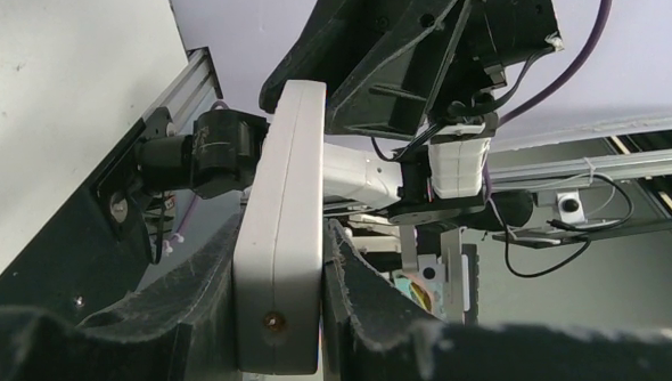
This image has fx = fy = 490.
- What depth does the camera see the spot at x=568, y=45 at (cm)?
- 82 cm
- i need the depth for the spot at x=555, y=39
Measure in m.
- 0.32 m
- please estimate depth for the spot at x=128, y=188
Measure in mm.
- 515 mm
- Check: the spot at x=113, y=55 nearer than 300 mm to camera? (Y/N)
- N
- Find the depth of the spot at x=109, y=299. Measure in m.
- 0.47 m
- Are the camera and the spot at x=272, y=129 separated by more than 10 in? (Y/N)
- N
